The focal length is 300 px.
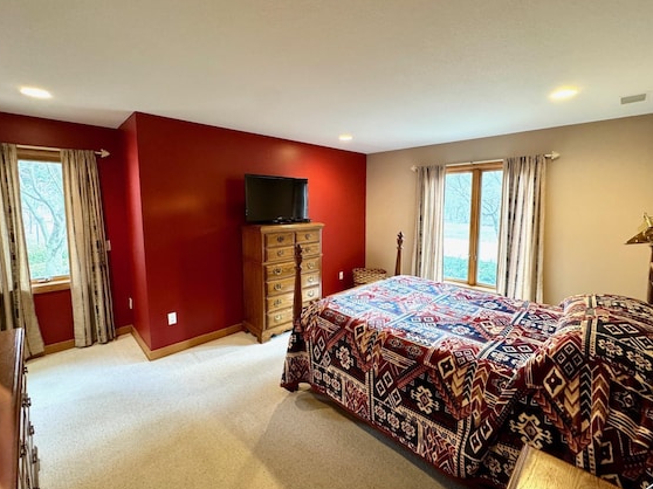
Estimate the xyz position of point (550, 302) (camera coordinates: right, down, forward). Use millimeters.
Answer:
(2535, 647, 3339)

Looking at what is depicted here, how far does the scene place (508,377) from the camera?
1431 mm

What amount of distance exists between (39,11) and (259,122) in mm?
1873

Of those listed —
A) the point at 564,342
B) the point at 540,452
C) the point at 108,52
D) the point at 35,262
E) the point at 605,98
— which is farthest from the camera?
the point at 35,262

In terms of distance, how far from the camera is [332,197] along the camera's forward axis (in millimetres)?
4604

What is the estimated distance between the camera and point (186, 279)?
10.6ft

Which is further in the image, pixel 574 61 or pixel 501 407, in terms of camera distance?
pixel 574 61

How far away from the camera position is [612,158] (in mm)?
2843

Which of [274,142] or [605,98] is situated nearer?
[605,98]

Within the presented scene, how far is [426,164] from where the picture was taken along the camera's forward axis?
4.26 m

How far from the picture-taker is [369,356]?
6.38 ft

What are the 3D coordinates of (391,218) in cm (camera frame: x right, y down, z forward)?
(105, -43, 479)

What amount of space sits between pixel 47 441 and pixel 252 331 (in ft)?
6.02

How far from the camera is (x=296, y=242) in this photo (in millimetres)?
3608

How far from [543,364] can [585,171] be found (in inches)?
109

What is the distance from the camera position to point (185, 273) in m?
3.22

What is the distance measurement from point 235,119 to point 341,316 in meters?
2.19

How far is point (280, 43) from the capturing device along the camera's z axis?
1.55 metres

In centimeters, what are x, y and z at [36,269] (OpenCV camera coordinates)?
(-287, 24, 314)

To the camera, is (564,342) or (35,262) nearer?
(564,342)

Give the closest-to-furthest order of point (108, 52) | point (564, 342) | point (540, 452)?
point (540, 452) → point (564, 342) → point (108, 52)

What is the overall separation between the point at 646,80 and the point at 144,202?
13.2ft

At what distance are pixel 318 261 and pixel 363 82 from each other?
2.25 m
